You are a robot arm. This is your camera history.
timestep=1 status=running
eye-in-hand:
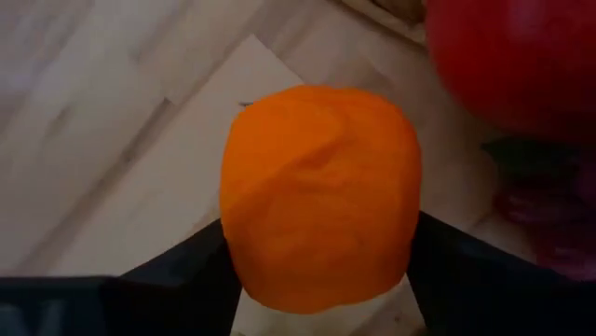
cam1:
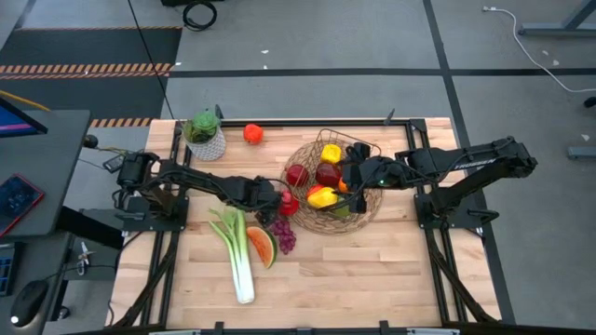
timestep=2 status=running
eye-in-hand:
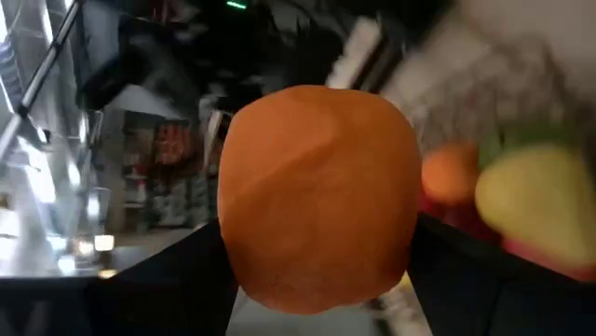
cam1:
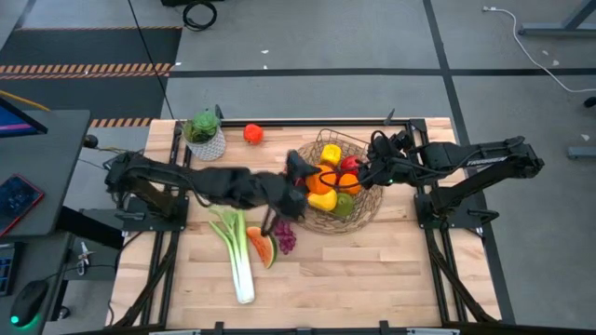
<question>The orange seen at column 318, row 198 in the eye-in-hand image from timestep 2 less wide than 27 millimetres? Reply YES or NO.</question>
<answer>NO</answer>
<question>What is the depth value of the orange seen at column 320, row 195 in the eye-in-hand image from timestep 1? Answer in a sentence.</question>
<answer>The depth is 77 millimetres.</answer>
